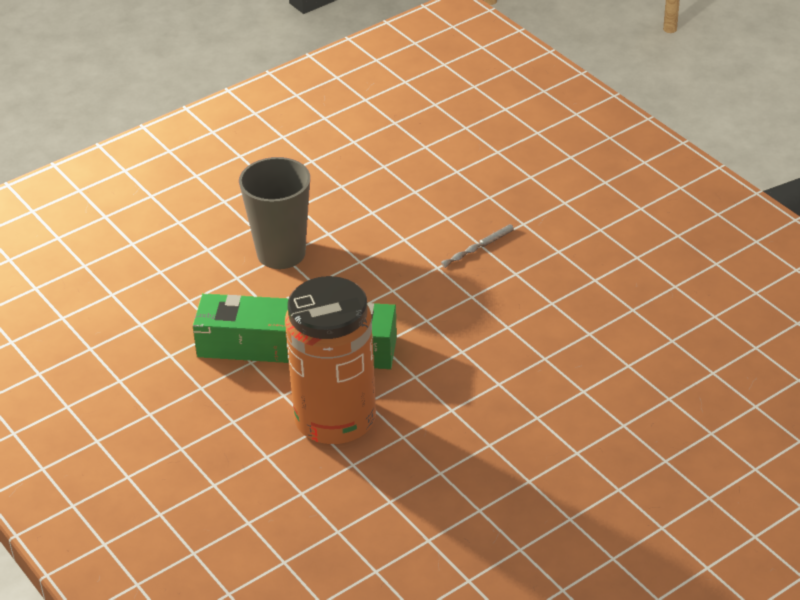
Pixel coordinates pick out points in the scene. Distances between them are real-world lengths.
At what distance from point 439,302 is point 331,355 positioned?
0.248 metres

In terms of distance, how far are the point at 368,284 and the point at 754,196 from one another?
0.425 meters

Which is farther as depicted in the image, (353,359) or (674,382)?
(674,382)

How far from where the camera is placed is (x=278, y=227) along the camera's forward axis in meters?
1.800

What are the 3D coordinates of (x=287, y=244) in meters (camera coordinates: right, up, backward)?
(-0.113, 0.056, -1.821)

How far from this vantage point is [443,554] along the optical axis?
1.561 meters

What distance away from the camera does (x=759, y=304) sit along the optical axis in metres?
1.789

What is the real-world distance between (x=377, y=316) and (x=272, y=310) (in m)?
0.101

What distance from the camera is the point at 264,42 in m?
3.699

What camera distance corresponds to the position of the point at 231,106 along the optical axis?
2.058 m

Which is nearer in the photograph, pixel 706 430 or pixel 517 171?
pixel 706 430

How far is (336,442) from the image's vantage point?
1.652 meters

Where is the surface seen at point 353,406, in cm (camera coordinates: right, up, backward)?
(-4.2, -9.5, -162.9)

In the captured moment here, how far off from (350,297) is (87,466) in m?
0.291

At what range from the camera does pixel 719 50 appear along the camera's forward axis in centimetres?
363.8

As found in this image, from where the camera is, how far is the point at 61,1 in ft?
12.572

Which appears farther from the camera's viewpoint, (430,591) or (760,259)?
(760,259)
